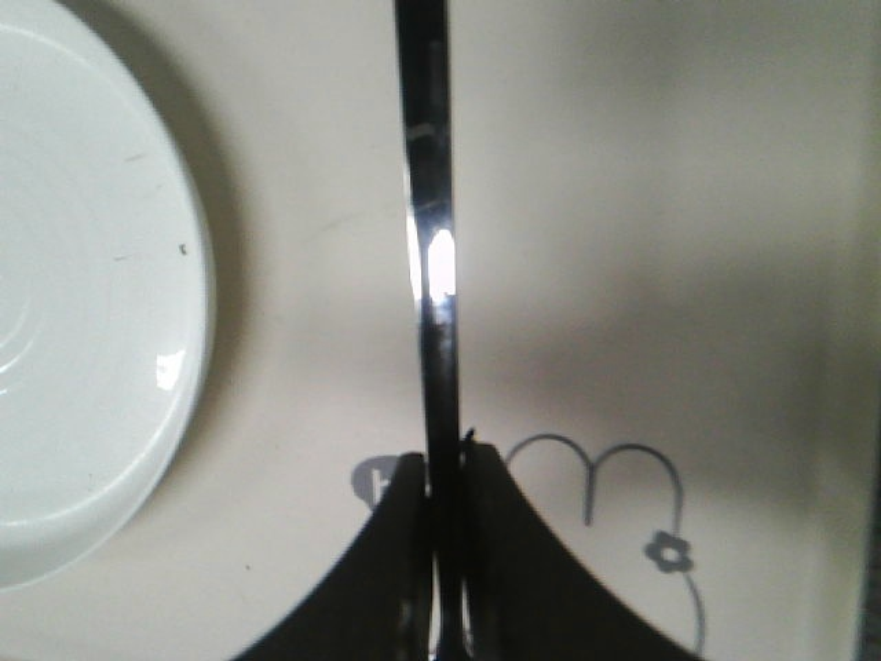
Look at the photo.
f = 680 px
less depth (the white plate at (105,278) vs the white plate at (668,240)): white plate at (668,240)
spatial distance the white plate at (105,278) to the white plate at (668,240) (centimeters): 16.1
